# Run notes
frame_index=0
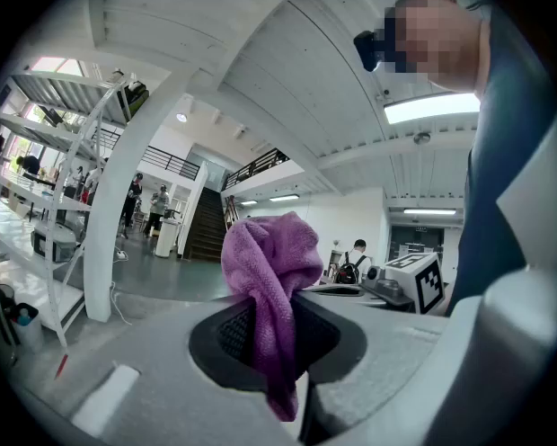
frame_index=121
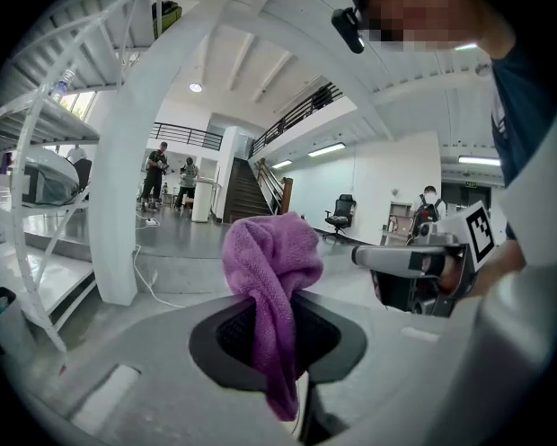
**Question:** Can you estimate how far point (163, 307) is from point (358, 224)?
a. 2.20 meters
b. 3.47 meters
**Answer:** b

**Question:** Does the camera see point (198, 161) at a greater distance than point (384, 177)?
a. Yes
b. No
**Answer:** a

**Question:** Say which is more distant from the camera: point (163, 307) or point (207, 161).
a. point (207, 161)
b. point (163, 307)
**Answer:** a

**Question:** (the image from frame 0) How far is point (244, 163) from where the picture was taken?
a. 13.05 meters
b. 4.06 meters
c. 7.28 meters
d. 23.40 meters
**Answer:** c

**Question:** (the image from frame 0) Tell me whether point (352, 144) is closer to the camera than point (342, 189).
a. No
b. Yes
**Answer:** b

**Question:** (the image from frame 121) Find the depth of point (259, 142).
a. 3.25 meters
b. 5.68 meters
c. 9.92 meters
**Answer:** b

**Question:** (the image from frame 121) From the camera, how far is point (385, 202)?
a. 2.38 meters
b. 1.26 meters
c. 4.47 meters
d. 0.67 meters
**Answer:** a

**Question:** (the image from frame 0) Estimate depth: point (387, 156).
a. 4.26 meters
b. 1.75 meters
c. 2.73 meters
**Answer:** b

